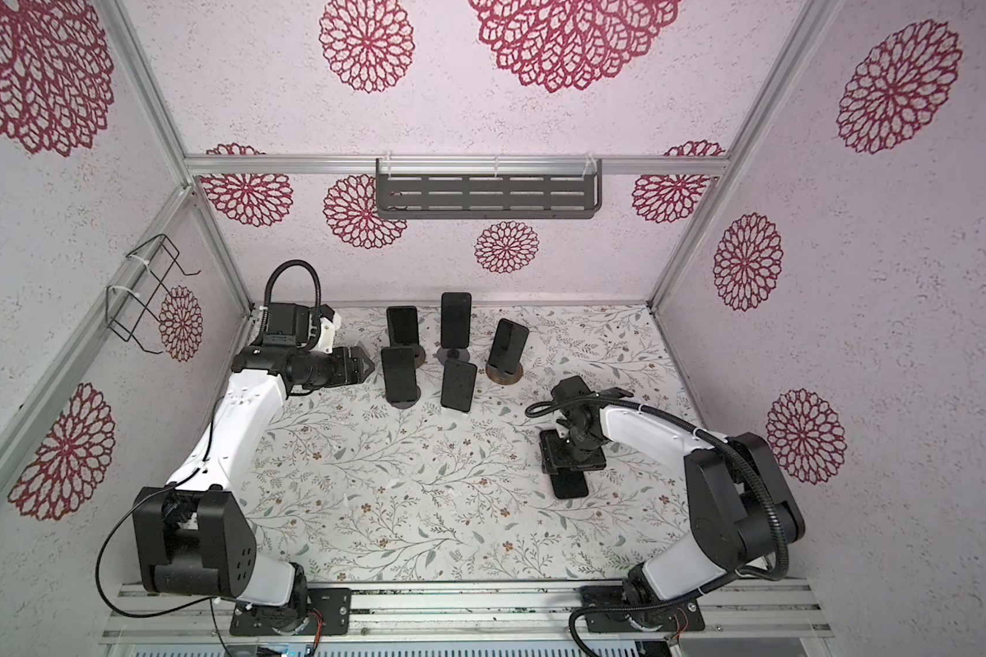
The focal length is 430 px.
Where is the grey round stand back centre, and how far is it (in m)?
(459, 354), 1.121 m
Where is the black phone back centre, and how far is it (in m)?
(456, 312), 1.021 m
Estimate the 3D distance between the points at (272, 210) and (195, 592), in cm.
85.3
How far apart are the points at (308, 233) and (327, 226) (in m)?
0.056
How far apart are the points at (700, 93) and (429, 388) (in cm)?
83.4
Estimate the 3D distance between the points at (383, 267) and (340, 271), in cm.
12.2
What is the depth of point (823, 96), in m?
0.752
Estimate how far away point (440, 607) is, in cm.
76.9
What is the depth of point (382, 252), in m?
1.157
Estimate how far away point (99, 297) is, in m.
0.730
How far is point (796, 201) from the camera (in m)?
0.818
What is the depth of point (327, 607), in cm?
75.5
